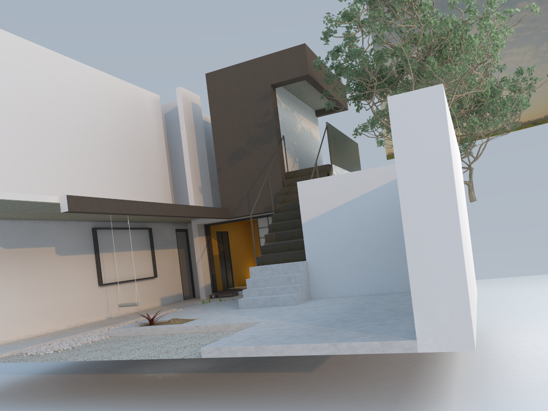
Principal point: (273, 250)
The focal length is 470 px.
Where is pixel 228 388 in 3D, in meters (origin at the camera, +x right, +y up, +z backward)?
(-0.60, -1.83, -6.25)

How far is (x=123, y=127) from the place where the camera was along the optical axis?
1173 centimetres

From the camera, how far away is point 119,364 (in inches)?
346

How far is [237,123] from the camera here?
11820 millimetres

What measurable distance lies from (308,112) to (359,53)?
16.8 feet

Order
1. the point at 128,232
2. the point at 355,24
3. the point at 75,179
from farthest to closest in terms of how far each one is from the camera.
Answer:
the point at 128,232
the point at 75,179
the point at 355,24

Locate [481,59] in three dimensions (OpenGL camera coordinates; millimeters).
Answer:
(4435, 4075, -10079)

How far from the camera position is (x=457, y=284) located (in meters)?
4.16

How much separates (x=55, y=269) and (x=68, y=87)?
13.1ft

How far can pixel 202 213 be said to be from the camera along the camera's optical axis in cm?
1095

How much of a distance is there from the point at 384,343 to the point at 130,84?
1042 centimetres

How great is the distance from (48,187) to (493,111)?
1307cm

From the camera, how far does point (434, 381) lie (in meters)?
5.49

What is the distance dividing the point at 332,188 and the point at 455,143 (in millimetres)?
3026

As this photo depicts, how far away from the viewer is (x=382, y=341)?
444cm

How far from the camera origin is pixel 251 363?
7.56m

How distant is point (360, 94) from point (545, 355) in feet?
21.6

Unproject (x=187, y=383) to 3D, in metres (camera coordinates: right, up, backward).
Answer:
(-1.24, -1.91, -6.73)

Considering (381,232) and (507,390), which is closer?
(507,390)

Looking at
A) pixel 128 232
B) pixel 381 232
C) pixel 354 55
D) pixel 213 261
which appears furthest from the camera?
pixel 213 261

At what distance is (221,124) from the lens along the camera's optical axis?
12006 millimetres

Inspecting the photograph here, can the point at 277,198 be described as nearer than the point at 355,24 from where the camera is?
No

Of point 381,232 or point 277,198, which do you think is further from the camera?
point 277,198
